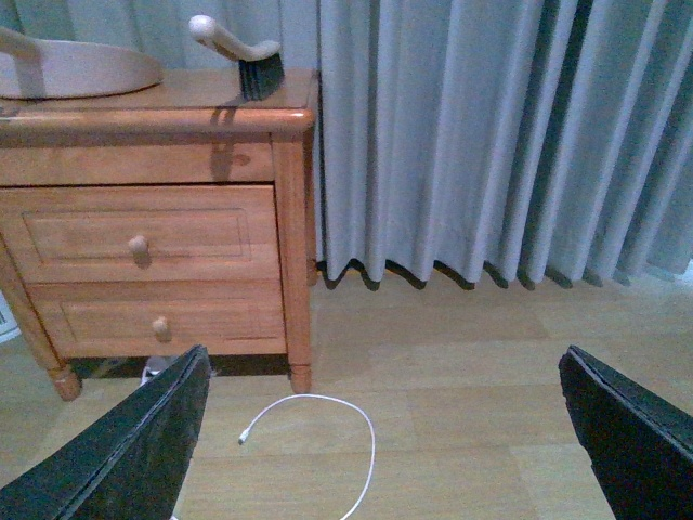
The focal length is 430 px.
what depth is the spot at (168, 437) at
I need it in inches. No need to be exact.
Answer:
Somewhere near 3in.
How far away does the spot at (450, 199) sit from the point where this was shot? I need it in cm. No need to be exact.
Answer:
The camera is 97cm from the spot at (450, 199).
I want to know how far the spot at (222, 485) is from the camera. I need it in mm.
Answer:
The depth is 652mm.
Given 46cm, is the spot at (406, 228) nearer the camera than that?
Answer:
nope
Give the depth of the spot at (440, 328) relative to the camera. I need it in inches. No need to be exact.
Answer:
39in.
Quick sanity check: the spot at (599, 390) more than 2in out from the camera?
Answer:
yep
